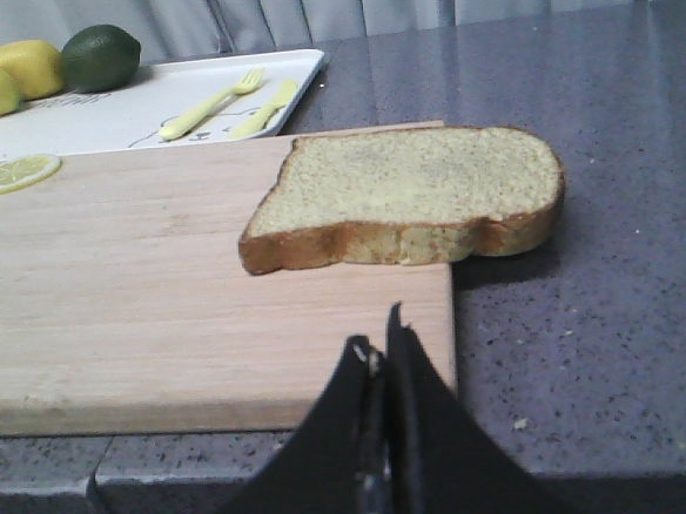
the cutting board at 139,329 sideways distance from gripper = 96 millimetres to the left
the bread at 442,194 L/R = right
